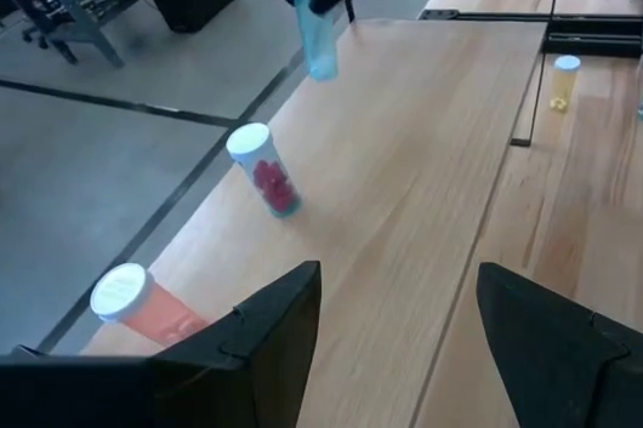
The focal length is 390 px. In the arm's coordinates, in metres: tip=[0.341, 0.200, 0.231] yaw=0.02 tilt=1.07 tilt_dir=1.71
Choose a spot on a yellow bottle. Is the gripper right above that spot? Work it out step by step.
Yellow bottle: at (567, 63)
Going straight down, the gripper lands at: (438, 388)
Offset right in the image ≈ 0.177 m
Offset up in the image ≈ 0.362 m
Image right, in the arm's axes = (cos(yaw), sin(yaw)) = (cos(0.02), sin(0.02)) = (1.000, 0.020)
Image up, in the arm's axes = (-sin(yaw), cos(yaw)) = (-0.020, 1.000)
Move = offset right × image right + offset up × image up = 0.177 × (1.000, 0.020) + 0.362 × (-0.020, 1.000) = (0.170, 0.366) m
New position = tip + move = (0.341, 0.200) + (0.170, 0.366) = (0.511, 0.566) m
Distance to move = √(0.170² + 0.366²) = 0.404 m
Lined up (within 0.02 m)? 0.404 ≥ 0.02, so no
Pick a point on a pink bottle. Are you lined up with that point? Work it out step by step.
Pink bottle: at (132, 301)
Going straight down, the gripper lands at: (438, 388)
Offset right in the image ≈ -0.127 m
Offset up in the image ≈ 0.026 m
Image right, in the arm's axes = (cos(yaw), sin(yaw)) = (cos(0.02), sin(0.02)) = (1.000, 0.020)
Image up, in the arm's axes = (-sin(yaw), cos(yaw)) = (-0.020, 1.000)
Move = offset right × image right + offset up × image up = -0.127 × (1.000, 0.020) + 0.026 × (-0.020, 1.000) = (-0.128, 0.023) m
New position = tip + move = (0.341, 0.200) + (-0.128, 0.023) = (0.213, 0.223) m
Distance to move = √((-0.128)² + 0.023²) = 0.130 m
Lined up (within 0.02 m)? 0.130 ≥ 0.02, so no
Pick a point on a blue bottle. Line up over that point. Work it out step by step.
Blue bottle: at (316, 23)
Going straight down, the gripper lands at: (438, 388)
Offset right in the image ≈ -0.049 m
Offset up in the image ≈ 0.199 m
Image right, in the arm's axes = (cos(yaw), sin(yaw)) = (cos(0.02), sin(0.02)) = (1.000, 0.020)
Image up, in the arm's axes = (-sin(yaw), cos(yaw)) = (-0.020, 1.000)
Move = offset right × image right + offset up × image up = -0.049 × (1.000, 0.020) + 0.199 × (-0.020, 1.000) = (-0.053, 0.198) m
New position = tip + move = (0.341, 0.200) + (-0.053, 0.198) = (0.288, 0.398) m
Distance to move = √((-0.053)² + 0.198²) = 0.205 m
Lined up already (within 0.02 m)? 0.205 ≥ 0.02, so no
